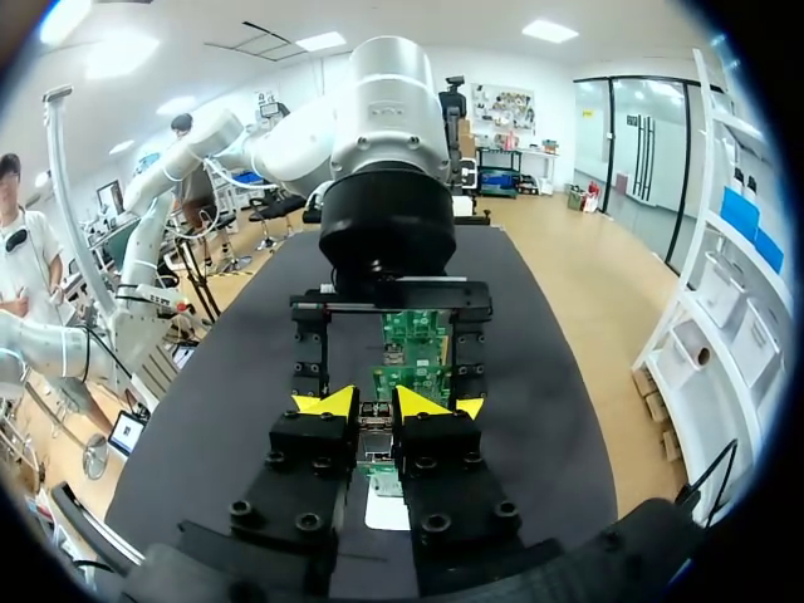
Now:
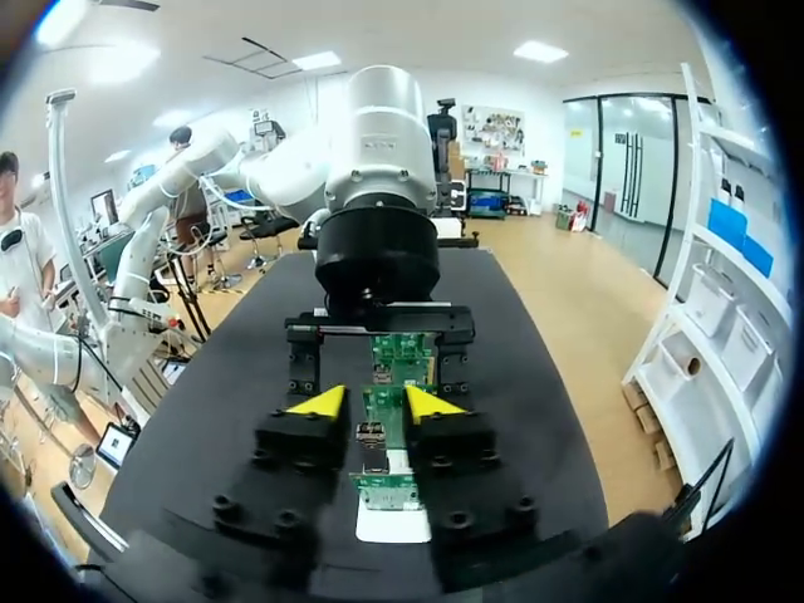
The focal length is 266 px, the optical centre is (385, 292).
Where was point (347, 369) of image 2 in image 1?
[356, 350]
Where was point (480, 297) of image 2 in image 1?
[494, 275]
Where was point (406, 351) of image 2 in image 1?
[419, 329]
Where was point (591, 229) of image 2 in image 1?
[602, 210]
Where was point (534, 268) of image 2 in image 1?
[546, 247]
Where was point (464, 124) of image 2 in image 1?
[473, 102]
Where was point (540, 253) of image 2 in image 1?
[552, 232]
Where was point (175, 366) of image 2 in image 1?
[185, 350]
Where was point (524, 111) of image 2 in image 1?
[534, 90]
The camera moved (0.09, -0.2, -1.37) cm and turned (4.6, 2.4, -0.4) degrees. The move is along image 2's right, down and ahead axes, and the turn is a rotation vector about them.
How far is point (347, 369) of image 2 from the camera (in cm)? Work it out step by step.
Same point in image 1: (356, 350)
Lens distortion: small
With the camera's turn undone = (356, 350) rotated by (-4.6, -2.4, 0.4) degrees = (343, 373)
Disparity in x = 343 − 347 = -4 px, too small to triangulate
Depth ≈ 41.2 cm
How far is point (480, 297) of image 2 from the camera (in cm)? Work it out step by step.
Same point in image 1: (494, 275)
Lens distortion: small
With the camera's turn undone = (494, 275) rotated by (-4.6, -2.4, 0.4) degrees = (481, 297)
Disparity in x = 481 − 480 = 1 px, too small to triangulate
Depth ≈ 56.8 cm
